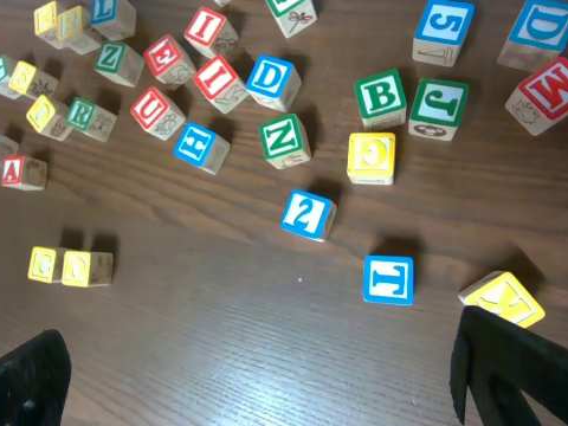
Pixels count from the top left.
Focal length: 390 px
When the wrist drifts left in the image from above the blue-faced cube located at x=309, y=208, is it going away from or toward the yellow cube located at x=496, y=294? Away from.
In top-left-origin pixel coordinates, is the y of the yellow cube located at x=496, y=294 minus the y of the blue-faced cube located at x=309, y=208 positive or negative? Positive.
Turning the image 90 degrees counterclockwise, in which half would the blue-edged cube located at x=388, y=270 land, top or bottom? Top.
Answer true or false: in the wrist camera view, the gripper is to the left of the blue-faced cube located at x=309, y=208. True.
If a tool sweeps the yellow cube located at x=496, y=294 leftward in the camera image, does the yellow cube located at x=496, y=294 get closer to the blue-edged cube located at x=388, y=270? Yes.
